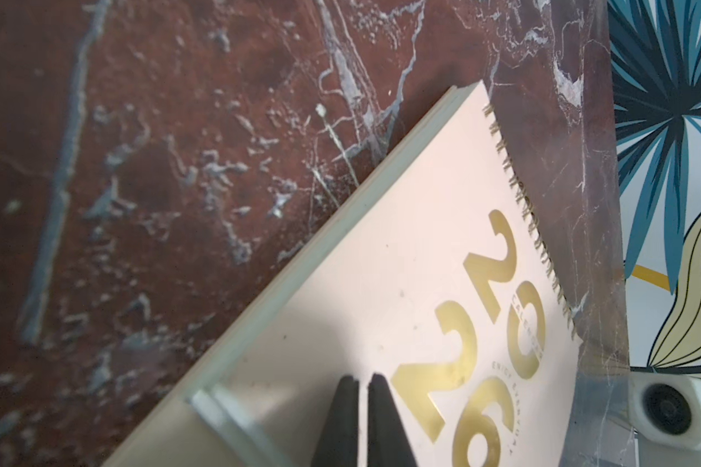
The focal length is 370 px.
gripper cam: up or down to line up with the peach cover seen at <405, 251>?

up

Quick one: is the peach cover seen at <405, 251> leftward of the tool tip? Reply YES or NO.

NO

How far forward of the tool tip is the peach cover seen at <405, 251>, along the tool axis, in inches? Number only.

1.4

